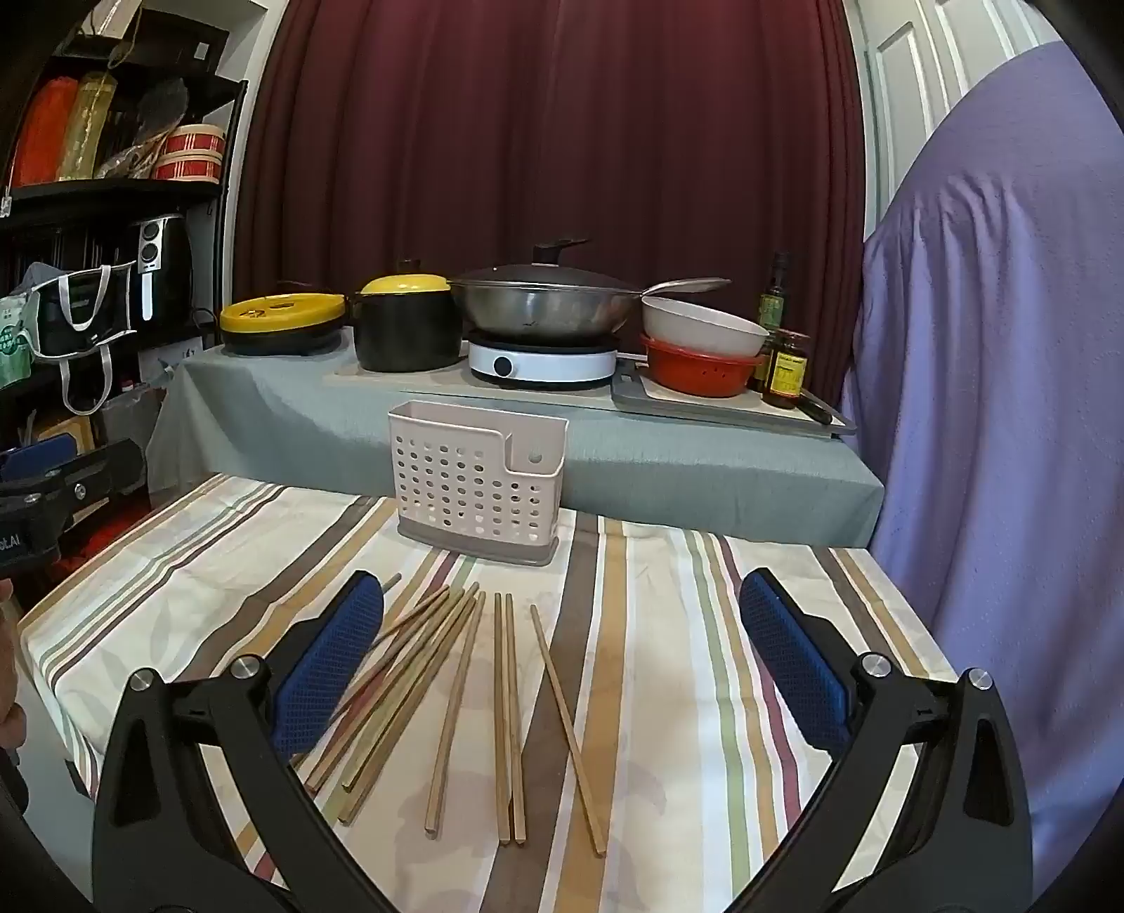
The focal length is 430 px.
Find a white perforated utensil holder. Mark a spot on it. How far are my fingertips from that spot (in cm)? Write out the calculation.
Where the fingertips would meet: at (565, 572), depth ≈ 12.9 cm
White perforated utensil holder: at (478, 477), depth ≈ 42.2 cm
Ahead = object depth - fingertip depth = 42.2 - 12.9 = 29.3 cm
Right of the fingertips ≈ -8.4 cm
Down from the fingertips ≈ -1.3 cm
Distance = sqrt(ahead^2 + right^2 + down^2) = sqrt(29.3^2 + (-8.4)^2 + (-1.3)^2) = 30.5 cm
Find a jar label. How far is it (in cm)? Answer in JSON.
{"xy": [786, 381], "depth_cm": 64.5}
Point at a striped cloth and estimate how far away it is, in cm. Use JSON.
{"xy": [700, 765], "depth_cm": 23.0}
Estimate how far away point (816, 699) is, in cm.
6.4
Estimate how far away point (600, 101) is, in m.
0.787
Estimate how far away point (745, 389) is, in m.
0.741
